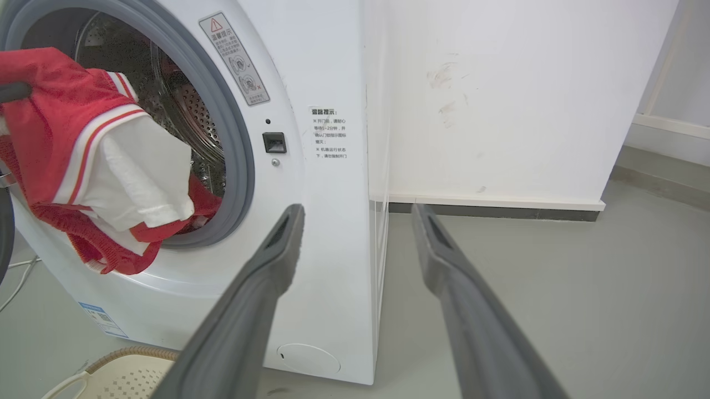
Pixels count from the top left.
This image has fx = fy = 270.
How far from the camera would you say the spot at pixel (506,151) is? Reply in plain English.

The distance from the camera to the spot at pixel (506,151) is 81.6 cm.

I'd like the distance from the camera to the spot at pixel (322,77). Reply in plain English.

The camera is separated from the spot at pixel (322,77) by 23.0 cm.

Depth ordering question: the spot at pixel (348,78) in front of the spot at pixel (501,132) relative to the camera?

Yep.

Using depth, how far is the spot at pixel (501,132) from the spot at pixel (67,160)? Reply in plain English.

Measured point to point, the spot at pixel (501,132) and the spot at pixel (67,160) are 89.5 cm apart.

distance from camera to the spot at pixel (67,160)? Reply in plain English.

Along the camera's viewing axis, the spot at pixel (67,160) is 21.5 cm out.

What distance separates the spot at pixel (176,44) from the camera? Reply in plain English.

The camera sees the spot at pixel (176,44) at a depth of 25.3 cm.

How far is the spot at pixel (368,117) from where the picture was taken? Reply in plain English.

From where the picture was taken, the spot at pixel (368,117) is about 25.5 cm away.

